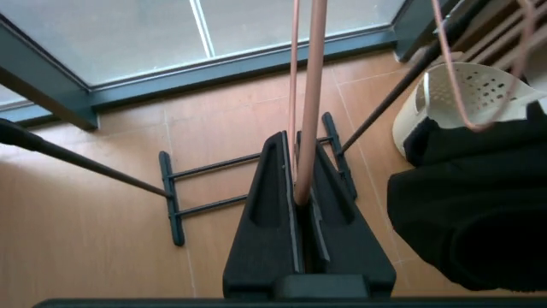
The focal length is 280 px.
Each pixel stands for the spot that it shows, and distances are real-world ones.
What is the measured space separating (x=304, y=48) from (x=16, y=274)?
4.956 feet

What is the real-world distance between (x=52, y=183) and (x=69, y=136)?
0.703 ft

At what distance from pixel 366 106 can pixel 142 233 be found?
1.12 metres

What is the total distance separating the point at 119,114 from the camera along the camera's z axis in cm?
126.5

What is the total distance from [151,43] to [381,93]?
1043 millimetres

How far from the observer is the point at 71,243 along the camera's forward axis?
109.2 cm

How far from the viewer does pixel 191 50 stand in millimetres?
1210

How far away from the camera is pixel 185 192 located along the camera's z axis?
1.17m

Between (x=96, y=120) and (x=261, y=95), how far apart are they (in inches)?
29.48

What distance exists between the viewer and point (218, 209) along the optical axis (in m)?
1.15

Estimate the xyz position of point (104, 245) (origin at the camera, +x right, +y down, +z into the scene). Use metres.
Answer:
(-0.662, 0.361, 1.096)

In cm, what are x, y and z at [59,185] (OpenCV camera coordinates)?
(-89.4, 13.1, 116.2)

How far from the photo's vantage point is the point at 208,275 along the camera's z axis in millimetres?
1079

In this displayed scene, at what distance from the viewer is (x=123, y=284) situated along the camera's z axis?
3.465ft

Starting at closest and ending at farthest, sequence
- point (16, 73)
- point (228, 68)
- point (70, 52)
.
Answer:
point (16, 73) → point (70, 52) → point (228, 68)

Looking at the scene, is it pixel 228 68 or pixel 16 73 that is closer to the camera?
pixel 16 73

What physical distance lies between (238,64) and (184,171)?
0.55 m

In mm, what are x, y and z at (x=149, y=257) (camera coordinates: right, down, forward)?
(-482, 405, 1089)

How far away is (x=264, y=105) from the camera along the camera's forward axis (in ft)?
4.24

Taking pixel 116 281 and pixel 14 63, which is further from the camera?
pixel 116 281

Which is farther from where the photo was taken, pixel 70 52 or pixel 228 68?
pixel 228 68

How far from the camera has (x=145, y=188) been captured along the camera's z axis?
0.93 meters

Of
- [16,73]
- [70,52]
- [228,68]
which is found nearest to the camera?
[16,73]
